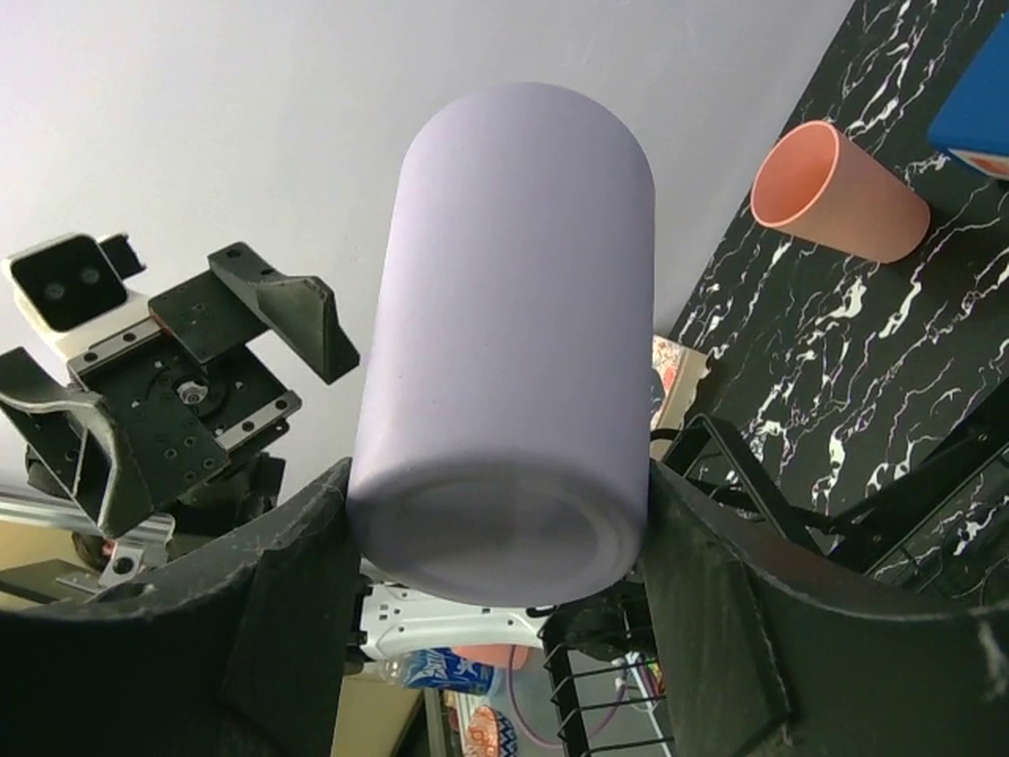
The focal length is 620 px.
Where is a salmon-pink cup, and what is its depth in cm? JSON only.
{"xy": [807, 208], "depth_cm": 46.7}
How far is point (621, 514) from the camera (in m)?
0.119
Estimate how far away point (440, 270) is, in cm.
13.3
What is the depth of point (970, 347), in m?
0.453
